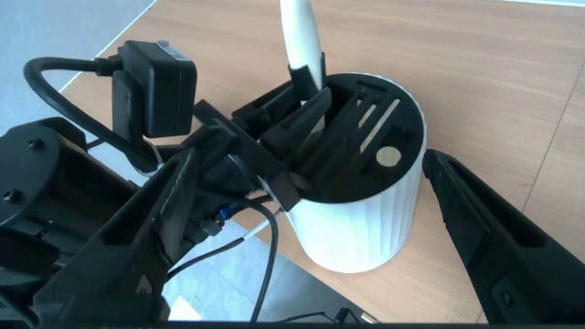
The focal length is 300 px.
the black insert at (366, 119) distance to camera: 28.9 centimetres.
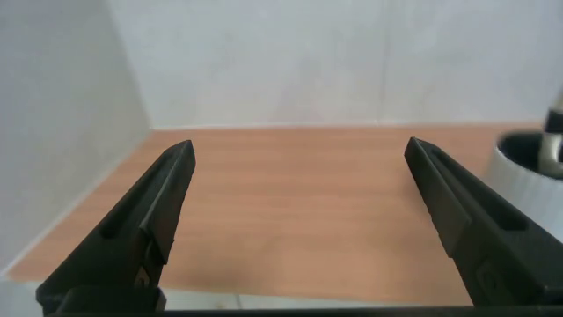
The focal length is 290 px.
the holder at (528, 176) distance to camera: 34.9 centimetres.
